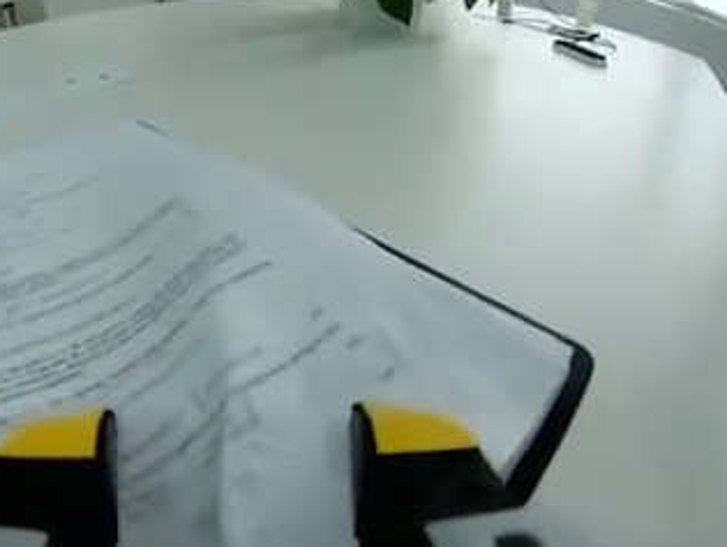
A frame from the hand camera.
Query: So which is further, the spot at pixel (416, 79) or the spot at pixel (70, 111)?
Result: The spot at pixel (416, 79) is deeper.
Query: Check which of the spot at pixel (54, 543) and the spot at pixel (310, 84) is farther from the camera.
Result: The spot at pixel (310, 84) is farther.
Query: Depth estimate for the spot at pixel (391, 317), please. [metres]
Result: It's about 0.162 meters away.
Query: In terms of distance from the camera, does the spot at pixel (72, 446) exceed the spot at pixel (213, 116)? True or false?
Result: False
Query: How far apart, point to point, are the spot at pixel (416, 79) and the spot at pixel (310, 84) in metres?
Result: Roughly 0.115 meters in a straight line.
